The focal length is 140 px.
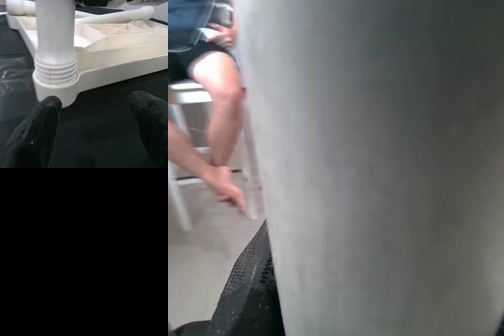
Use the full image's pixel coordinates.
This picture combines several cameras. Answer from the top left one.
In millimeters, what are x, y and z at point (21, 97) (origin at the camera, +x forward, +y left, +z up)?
(209, 91, -20)

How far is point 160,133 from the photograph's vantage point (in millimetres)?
63

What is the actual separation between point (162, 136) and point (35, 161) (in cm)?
5.7

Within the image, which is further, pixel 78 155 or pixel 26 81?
pixel 26 81

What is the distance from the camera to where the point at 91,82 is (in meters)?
0.212

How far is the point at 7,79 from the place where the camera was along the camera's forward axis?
0.240m

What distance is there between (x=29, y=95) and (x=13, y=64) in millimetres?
105

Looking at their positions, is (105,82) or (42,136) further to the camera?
(105,82)

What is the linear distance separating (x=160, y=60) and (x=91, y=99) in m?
0.165

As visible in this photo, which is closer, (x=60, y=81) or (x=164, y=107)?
(x=164, y=107)

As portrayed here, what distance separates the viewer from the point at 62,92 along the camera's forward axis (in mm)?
172

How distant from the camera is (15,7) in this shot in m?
0.366

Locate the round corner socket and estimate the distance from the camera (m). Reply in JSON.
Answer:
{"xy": [55, 88], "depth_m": 0.166}

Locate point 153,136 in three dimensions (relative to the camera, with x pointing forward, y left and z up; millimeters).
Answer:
(68, -34, -25)

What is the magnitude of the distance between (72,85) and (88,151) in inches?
3.01

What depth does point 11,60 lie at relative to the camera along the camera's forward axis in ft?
0.955

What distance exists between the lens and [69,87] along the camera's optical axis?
0.172 m

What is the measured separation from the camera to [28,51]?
0.325 meters
